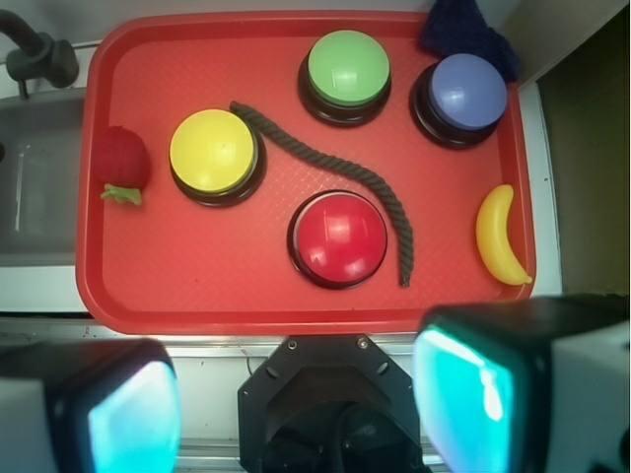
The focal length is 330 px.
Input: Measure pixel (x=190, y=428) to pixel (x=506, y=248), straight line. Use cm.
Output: 30.7 centimeters
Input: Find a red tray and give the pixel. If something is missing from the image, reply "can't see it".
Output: (x=198, y=286)
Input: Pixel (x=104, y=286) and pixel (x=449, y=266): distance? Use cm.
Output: 30.4 centimeters
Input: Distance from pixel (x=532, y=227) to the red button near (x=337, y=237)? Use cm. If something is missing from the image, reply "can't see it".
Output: 17.7 centimeters
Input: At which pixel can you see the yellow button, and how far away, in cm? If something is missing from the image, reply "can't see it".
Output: (x=214, y=152), 25.5 centimeters
